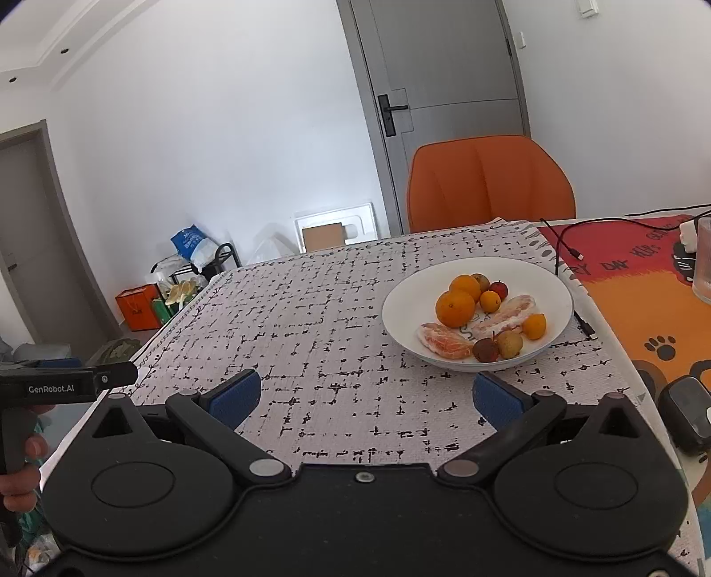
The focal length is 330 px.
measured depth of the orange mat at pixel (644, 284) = 0.34 m
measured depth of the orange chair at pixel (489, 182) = 0.84 m
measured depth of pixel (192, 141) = 1.71 m
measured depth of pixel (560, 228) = 0.55 m
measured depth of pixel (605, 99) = 0.74 m
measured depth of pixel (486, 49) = 1.33 m
